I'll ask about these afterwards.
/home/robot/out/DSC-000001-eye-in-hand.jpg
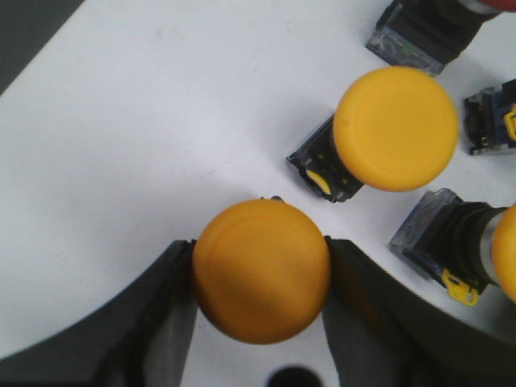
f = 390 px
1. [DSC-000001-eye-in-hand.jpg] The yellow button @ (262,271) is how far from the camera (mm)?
Estimated at 107 millimetres.
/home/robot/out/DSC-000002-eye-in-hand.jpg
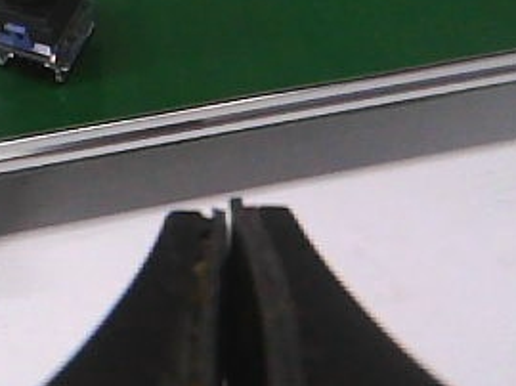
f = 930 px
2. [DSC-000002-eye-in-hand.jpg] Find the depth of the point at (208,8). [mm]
Around 391 millimetres.
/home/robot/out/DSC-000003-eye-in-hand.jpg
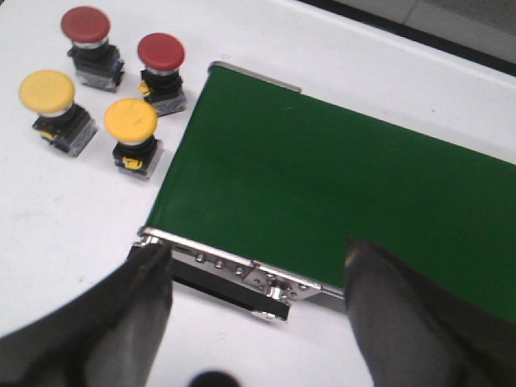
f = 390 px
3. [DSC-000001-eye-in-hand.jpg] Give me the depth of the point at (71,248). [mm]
Depth: 178 millimetres.
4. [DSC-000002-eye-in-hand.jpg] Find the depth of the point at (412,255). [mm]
Roughly 416 millimetres.
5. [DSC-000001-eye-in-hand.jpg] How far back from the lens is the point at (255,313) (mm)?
Somewhere near 105 millimetres.
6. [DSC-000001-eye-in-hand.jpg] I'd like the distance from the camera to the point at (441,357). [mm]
Approximately 62 millimetres.
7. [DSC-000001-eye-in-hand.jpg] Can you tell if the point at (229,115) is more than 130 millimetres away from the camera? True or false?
true
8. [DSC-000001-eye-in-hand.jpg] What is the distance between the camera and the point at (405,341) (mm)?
Maybe 71 millimetres.
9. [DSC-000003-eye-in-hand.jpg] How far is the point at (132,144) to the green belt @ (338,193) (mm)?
Around 162 millimetres.
